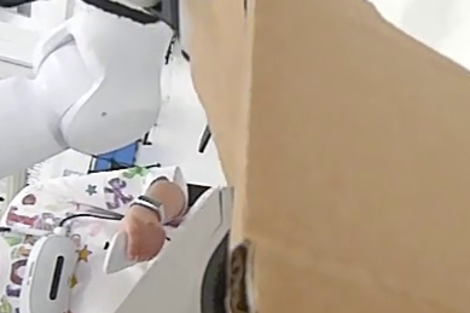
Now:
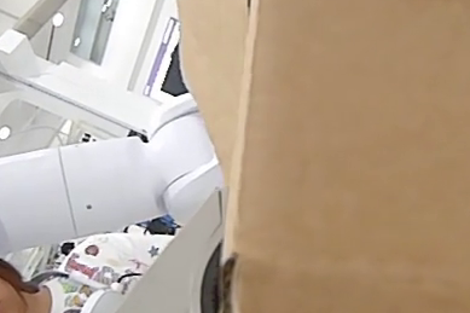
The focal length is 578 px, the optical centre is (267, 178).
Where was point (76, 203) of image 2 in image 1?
out of view
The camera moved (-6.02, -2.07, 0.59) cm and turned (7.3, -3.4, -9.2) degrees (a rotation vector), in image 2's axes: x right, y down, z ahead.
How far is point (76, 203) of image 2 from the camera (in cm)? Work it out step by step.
Same point in image 1: out of view, so can't triangulate
Depth by eye ≈ 52.7 cm
